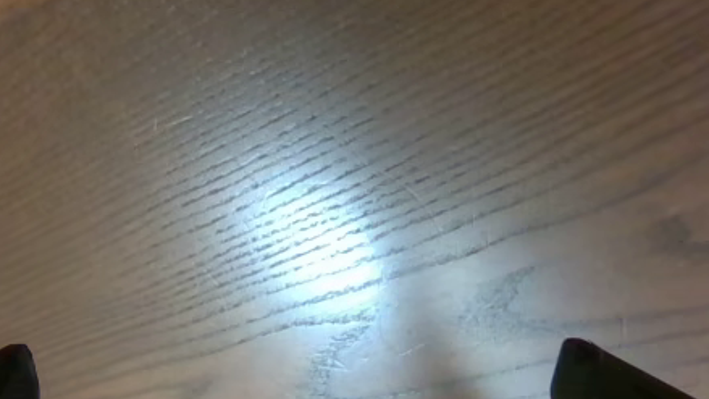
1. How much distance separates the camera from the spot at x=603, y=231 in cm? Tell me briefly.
It's about 22.3 cm away.
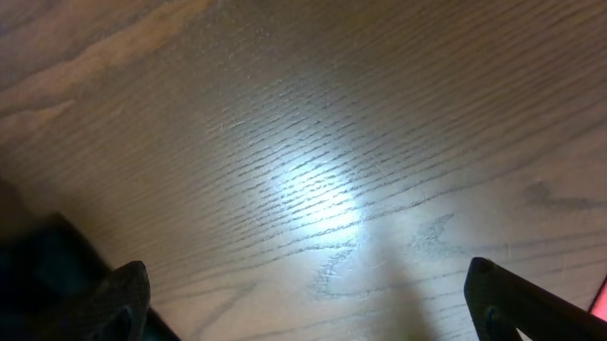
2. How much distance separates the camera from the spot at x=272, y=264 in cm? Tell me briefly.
It's about 25.1 cm away.
